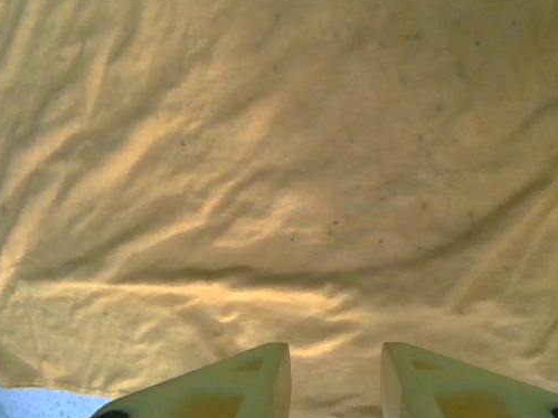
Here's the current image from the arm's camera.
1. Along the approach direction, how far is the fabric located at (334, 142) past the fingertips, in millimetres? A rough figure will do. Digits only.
127
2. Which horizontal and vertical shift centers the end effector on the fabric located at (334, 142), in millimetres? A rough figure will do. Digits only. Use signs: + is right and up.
(1, 7)
